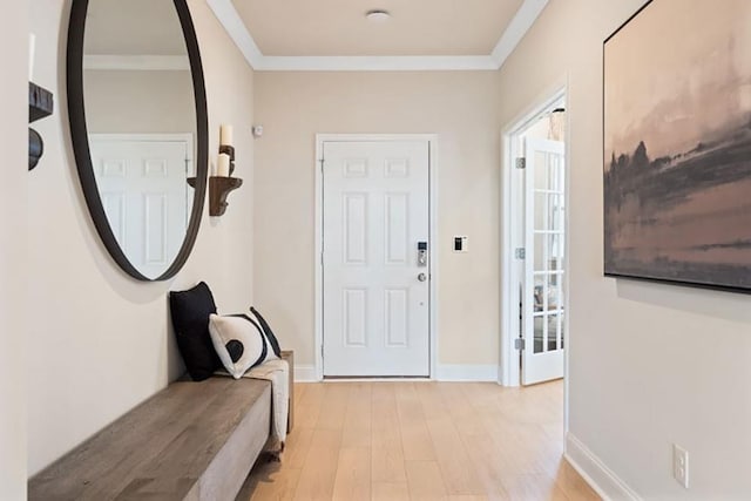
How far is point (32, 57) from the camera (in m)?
1.33
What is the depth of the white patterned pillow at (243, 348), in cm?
238.1
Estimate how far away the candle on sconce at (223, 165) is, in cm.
295.1
